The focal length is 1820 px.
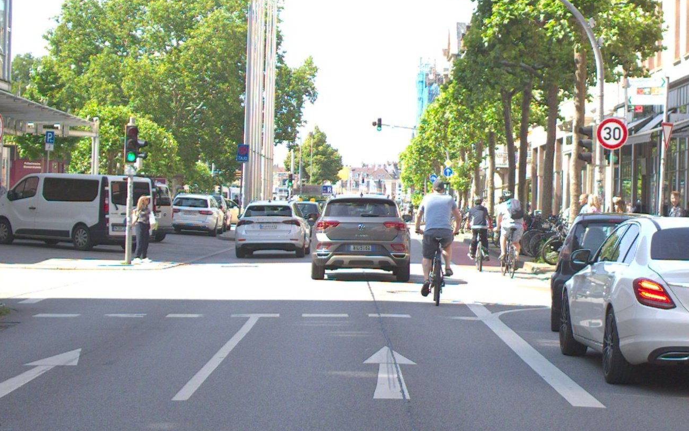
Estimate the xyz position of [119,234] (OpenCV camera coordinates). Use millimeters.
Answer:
(-5696, 468, 46291)

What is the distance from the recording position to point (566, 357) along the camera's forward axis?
1793 centimetres

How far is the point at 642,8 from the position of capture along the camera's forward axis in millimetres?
41169

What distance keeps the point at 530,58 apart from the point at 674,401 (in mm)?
37537

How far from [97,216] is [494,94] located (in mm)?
20945

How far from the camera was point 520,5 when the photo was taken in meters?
42.1

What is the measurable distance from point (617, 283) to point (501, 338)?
165 inches

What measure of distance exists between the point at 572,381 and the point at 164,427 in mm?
4661

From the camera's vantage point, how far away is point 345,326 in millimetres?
21213

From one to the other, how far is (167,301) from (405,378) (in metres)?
11.2

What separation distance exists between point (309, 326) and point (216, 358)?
4.14m

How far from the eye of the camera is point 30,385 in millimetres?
14614

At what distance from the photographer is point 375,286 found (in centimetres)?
3005

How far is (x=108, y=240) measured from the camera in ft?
153

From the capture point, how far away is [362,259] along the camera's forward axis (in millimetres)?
31777

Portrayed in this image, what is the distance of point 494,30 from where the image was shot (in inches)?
2055

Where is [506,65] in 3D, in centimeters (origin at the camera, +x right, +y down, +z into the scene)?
(496, -455, 5584)

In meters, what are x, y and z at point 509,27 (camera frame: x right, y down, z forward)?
(3.83, -4.33, 42.32)
